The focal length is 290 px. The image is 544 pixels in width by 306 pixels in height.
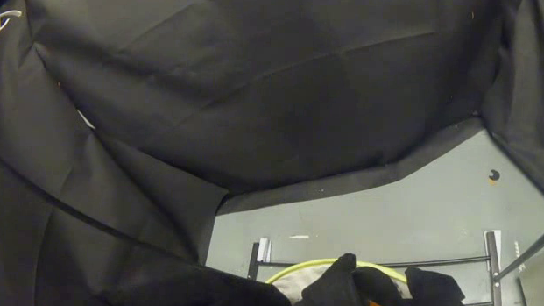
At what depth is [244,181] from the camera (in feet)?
3.372

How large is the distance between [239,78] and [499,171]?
94.0 centimetres

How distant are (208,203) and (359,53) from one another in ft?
2.512

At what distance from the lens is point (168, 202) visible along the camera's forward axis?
0.892m

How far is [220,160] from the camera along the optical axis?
3.118 ft

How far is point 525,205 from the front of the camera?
0.612 meters

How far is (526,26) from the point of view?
0.527m

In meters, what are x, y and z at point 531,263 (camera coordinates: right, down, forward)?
(0.587, 0.286, 0.391)

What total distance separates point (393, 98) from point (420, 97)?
9.9 cm

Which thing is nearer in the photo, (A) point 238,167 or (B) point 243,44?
(B) point 243,44

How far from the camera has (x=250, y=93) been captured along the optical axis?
793mm

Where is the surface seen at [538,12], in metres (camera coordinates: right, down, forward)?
(0.737, -0.557, 0.463)

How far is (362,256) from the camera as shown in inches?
29.97

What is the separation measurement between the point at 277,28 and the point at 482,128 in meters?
0.901

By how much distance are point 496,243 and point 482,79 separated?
2.159 feet

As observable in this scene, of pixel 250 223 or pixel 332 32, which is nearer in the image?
pixel 332 32

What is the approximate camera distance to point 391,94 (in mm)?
798

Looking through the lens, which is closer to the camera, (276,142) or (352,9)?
(352,9)

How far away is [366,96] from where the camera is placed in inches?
31.67

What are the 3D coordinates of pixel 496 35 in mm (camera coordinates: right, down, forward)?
(667, -477, 619)

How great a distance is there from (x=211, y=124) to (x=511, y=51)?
1.028 metres
